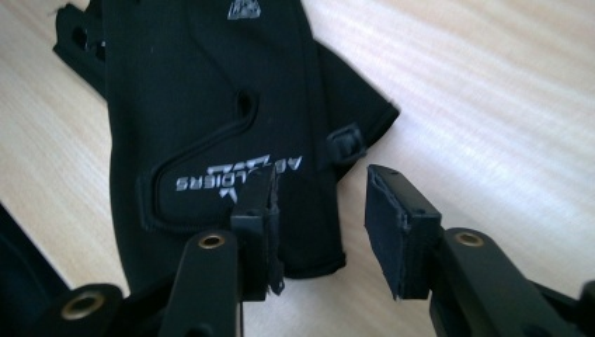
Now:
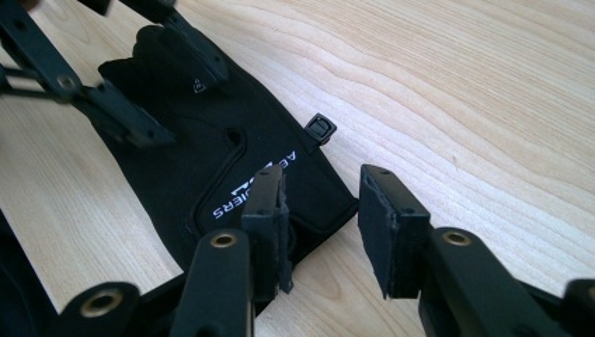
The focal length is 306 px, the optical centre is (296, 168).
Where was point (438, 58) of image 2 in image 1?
out of view
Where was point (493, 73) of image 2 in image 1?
out of view
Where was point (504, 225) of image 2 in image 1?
[584, 125]
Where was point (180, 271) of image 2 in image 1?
hidden
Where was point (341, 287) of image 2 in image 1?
hidden
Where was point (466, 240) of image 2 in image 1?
on the gripper
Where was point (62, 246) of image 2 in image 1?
[48, 198]
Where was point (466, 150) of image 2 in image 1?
[531, 37]
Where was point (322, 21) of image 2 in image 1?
out of view
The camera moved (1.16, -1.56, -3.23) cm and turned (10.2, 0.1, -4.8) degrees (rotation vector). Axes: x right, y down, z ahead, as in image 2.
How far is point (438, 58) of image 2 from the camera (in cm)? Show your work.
Match in image 1: out of view, so can't triangulate
Depth by eye ~ 21.2 cm
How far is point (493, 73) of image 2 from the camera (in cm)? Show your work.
Match in image 1: out of view, so can't triangulate
Depth by eye ~ 20.1 cm
